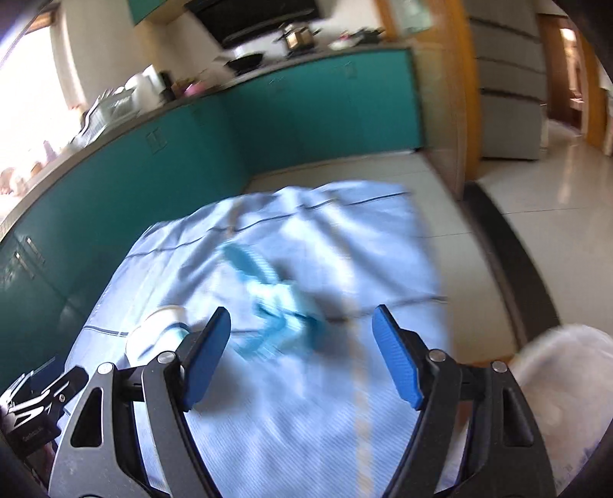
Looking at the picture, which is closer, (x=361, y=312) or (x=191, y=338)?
(x=191, y=338)

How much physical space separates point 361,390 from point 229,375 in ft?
0.346

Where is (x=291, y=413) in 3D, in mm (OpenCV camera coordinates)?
(-9, 115, 135)

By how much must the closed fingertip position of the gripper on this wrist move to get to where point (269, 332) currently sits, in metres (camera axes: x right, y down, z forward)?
(-0.027, 0.028, 0.044)

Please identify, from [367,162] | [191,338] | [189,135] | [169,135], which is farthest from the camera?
[367,162]

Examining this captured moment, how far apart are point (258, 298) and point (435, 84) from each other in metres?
1.283

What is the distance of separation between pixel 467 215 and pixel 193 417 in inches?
44.93

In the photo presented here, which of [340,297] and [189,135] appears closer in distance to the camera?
[340,297]

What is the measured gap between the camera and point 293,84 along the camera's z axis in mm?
1219

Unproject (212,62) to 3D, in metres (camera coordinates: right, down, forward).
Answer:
(-0.792, -1.624, 1.460)

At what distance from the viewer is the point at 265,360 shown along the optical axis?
0.172 metres

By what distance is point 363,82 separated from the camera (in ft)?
3.759

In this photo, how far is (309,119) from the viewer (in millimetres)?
1375

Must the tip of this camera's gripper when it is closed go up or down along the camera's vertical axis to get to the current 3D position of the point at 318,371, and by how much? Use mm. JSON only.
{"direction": "down", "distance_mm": 53}

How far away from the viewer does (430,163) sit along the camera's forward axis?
128.0 cm

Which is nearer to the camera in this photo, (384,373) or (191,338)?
(191,338)

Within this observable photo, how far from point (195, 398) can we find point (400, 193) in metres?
0.307

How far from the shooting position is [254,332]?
196mm

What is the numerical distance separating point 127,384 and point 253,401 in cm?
11.6

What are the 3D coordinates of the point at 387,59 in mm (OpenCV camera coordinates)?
(499, -1136, 1007)

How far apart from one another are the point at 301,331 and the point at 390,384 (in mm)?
74

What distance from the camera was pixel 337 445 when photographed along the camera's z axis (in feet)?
0.363

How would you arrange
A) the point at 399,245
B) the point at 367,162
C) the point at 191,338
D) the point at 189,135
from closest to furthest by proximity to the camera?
the point at 191,338
the point at 399,245
the point at 189,135
the point at 367,162

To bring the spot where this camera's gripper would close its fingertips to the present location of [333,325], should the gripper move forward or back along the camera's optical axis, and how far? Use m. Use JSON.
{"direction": "forward", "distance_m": 0.051}

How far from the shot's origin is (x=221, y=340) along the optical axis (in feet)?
0.323

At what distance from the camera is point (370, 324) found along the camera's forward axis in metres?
0.171

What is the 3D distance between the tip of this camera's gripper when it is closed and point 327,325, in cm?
6.1
